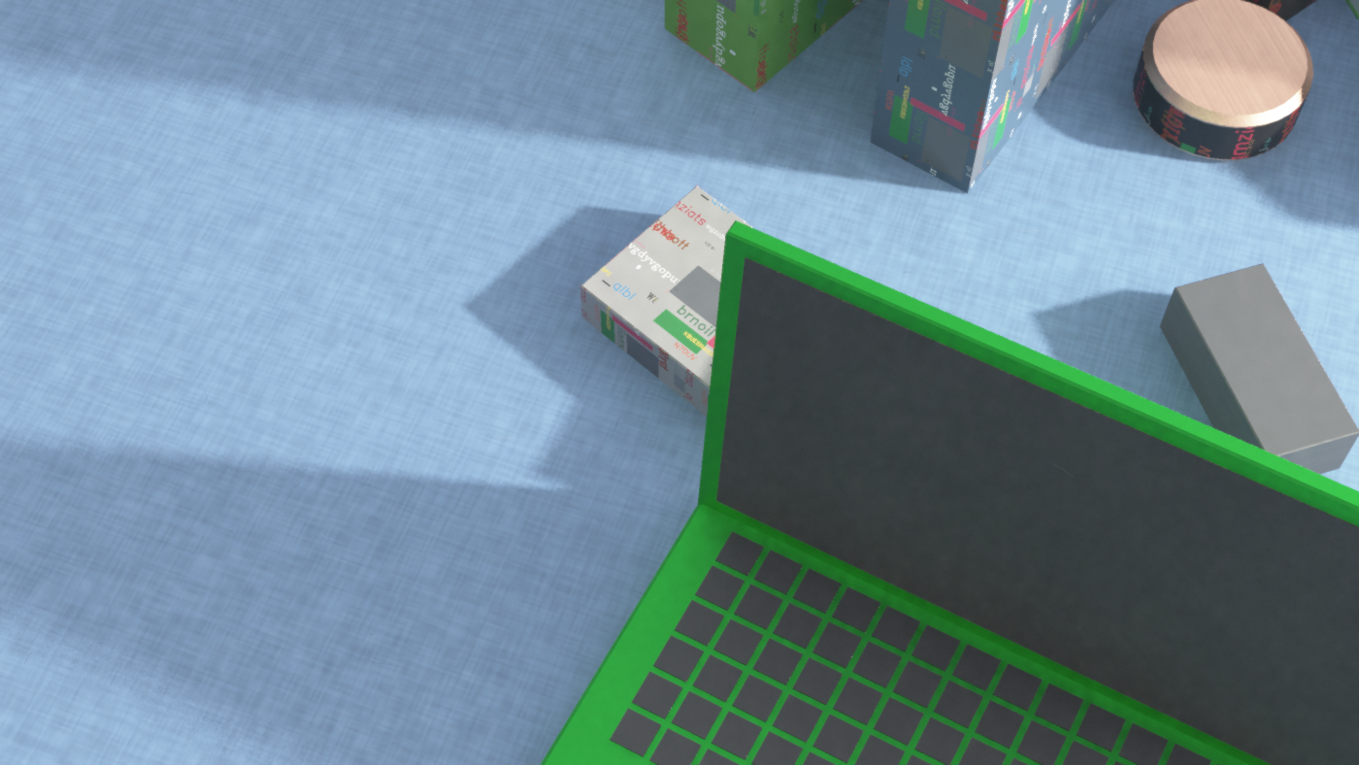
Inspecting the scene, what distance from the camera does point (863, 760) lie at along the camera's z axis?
827 mm

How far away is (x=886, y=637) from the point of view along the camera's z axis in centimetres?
85.7

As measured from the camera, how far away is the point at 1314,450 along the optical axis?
888mm

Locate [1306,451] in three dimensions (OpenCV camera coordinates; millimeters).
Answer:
(279, 31, 886)

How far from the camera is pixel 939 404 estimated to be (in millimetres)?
754

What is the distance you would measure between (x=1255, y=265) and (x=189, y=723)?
52.7 centimetres

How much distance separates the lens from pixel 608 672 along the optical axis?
2.785 feet

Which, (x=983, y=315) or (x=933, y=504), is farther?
(x=983, y=315)

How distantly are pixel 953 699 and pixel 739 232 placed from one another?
234mm

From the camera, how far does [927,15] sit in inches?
36.05

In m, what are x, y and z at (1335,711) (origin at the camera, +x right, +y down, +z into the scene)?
(0.254, 0.127, 0.772)

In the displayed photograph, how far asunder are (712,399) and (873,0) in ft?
1.085

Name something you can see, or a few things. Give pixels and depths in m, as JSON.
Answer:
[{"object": "can", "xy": [1222, 79], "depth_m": 0.992}]

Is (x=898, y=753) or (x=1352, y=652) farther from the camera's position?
(x=898, y=753)

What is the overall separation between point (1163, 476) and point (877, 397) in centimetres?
11.4

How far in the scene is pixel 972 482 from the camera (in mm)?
780

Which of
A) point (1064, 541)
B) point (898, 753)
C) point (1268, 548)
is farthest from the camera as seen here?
point (898, 753)

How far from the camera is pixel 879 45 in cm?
104.9
